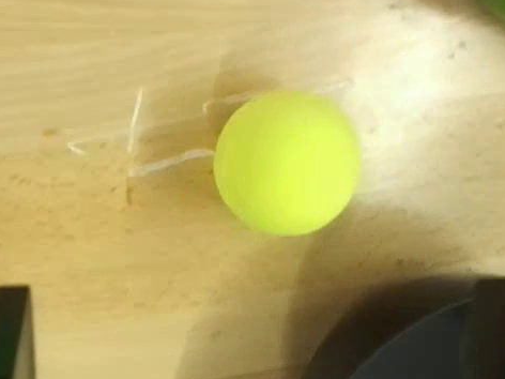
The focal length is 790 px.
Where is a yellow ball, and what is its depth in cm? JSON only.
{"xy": [288, 152], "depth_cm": 30.3}
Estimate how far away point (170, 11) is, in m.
0.32
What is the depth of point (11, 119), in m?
0.33
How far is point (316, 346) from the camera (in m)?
0.41
